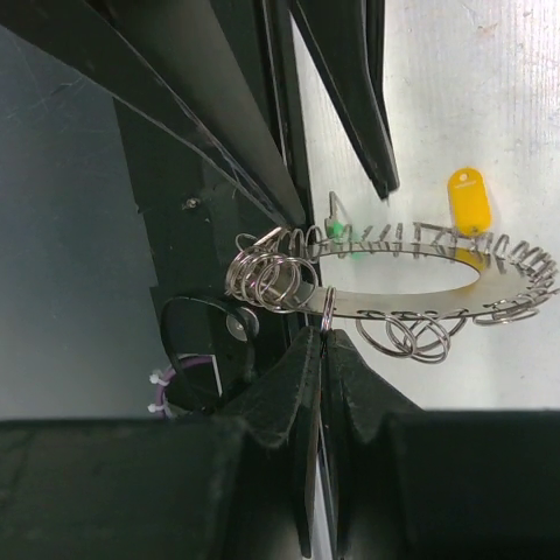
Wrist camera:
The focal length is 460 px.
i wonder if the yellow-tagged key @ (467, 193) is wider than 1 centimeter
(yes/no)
yes
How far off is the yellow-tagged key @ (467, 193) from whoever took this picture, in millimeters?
306 millimeters
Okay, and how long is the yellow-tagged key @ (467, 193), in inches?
1.8 inches
